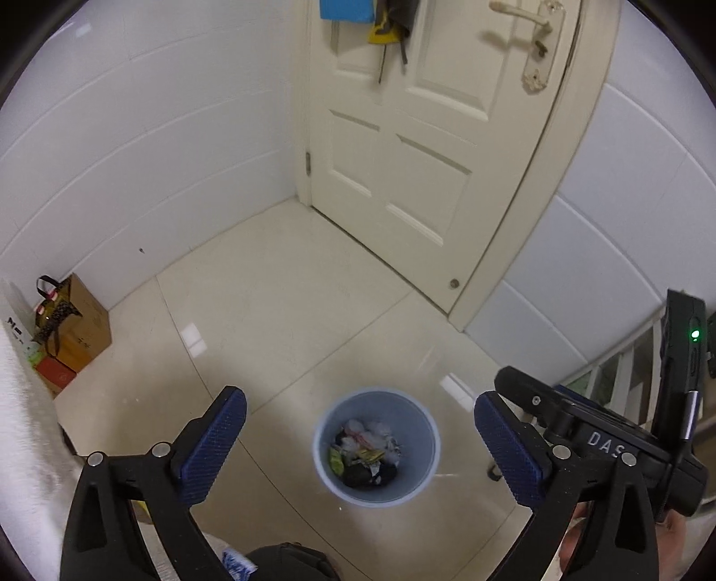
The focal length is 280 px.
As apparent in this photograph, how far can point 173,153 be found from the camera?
443 mm

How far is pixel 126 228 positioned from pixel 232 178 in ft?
0.983

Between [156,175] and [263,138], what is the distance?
0.875 feet

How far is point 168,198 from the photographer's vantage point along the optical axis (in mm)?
509

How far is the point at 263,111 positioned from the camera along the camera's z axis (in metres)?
0.487

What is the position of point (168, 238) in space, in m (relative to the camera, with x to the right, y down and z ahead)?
(-0.487, -0.170, 0.577)

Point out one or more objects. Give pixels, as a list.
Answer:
- trash-filled bin [375,447]

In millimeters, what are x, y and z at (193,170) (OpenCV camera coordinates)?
(-376, -308, 502)

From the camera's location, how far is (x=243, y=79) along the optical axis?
40.6 centimetres

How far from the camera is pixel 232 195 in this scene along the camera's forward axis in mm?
603

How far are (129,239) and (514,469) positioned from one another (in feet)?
2.599

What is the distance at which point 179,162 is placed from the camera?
0.467 m

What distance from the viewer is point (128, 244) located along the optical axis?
20.20 inches

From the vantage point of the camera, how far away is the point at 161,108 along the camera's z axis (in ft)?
1.161
